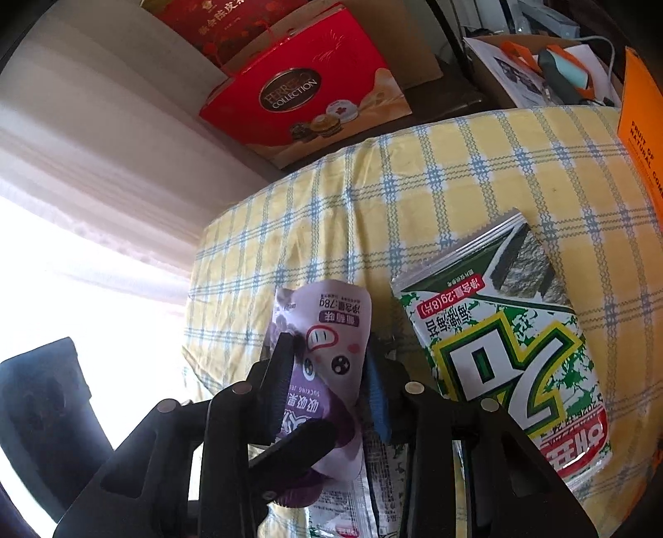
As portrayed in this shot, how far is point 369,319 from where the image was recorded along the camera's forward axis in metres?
0.113

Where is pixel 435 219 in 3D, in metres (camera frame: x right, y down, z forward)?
(0.060, -0.030, 0.128)

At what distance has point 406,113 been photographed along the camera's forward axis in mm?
376

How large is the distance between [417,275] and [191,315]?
0.246m

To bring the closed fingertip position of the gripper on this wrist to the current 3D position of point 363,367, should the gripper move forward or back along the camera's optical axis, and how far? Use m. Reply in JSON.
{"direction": "back", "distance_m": 0.023}

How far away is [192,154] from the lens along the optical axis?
0.314 meters

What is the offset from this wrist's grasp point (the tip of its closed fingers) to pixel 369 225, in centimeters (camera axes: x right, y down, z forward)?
(2.6, -6.6, 2.1)

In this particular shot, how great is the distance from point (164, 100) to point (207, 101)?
10.5 cm

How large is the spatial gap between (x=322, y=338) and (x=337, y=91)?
1.335 ft

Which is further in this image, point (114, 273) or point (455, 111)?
point (455, 111)

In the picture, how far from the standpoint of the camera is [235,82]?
12.24 inches

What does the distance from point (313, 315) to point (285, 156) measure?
475mm

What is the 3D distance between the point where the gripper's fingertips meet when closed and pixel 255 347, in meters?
0.074

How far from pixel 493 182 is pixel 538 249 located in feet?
0.162

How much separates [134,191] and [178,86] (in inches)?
10.63

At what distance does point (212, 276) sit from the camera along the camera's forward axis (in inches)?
9.85

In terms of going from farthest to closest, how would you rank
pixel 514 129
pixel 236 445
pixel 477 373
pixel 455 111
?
pixel 455 111 > pixel 514 129 > pixel 477 373 > pixel 236 445

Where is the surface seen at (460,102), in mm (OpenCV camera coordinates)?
(239, -306, 326)

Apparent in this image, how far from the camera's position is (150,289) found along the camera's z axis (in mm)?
307

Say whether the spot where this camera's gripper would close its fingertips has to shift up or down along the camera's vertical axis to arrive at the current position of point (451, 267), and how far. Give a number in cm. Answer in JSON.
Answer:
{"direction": "up", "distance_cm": 4.0}

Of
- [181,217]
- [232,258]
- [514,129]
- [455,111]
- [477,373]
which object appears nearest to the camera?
[477,373]

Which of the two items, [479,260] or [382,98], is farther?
[382,98]

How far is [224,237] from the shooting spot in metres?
0.256

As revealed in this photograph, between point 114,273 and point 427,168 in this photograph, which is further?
point 114,273

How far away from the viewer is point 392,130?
39.4 cm

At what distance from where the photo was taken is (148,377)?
0.356 meters

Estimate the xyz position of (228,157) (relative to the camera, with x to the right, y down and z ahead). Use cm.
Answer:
(-15.6, -19.2, 36.2)
